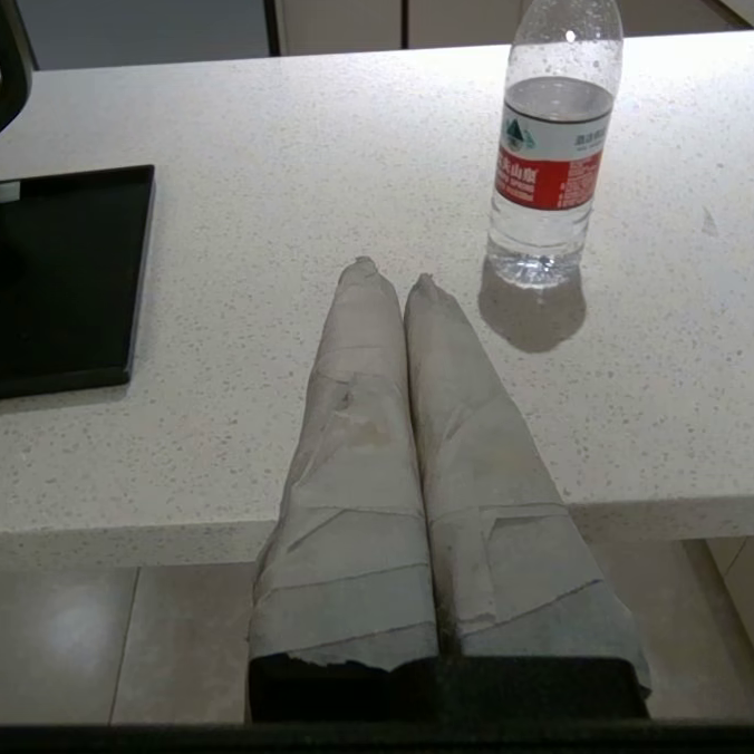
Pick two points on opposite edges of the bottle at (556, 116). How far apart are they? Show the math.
True size ≈ 5.9 cm
Edges: (503, 109), (608, 124)
Apparent size = √((608 − 503)² + (124 − 109)²) = 106 px
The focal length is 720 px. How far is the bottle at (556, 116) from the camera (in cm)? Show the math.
Depth = focal length × true size / apparent size = 720 × 5.9 / 106 = 40.1 cm
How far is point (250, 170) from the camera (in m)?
0.614
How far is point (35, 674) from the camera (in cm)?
117.4
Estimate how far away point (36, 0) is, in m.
1.771
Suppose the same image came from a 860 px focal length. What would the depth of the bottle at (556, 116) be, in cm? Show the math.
Depth = focal length × true size / apparent size = 860 × 5.9 / 106 = 47.9 cm
